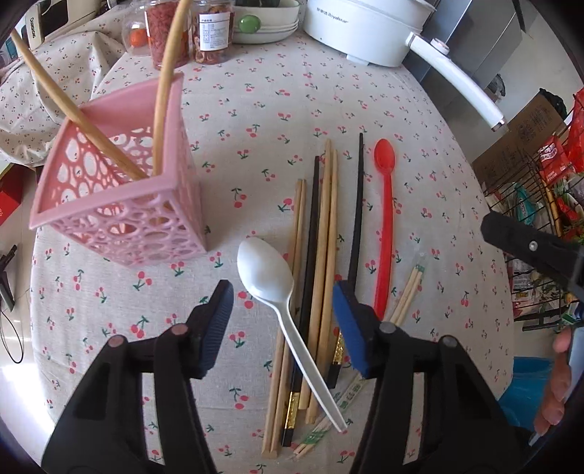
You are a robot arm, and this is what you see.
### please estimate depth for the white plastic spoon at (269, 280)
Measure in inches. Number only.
5.5

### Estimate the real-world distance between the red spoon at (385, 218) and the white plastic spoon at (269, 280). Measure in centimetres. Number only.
11.8

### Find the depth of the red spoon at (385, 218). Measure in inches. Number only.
7.3

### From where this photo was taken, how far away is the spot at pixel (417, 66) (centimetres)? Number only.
36.7

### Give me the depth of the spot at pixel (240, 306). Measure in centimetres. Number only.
14.8

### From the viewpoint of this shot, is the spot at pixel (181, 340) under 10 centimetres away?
yes

